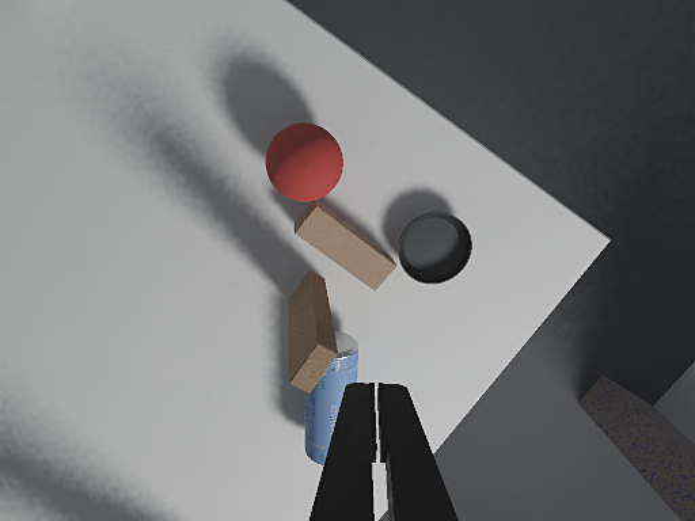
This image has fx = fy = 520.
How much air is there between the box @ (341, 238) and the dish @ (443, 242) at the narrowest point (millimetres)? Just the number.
5
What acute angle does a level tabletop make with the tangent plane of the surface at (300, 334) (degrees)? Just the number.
90
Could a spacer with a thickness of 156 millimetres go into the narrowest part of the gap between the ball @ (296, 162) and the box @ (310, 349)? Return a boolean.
false
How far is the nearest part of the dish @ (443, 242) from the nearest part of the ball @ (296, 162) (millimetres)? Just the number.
84
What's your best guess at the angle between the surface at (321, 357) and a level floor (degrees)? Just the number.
0
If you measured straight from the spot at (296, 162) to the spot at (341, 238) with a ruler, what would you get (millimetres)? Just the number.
93
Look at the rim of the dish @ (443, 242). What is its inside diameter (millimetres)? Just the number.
71
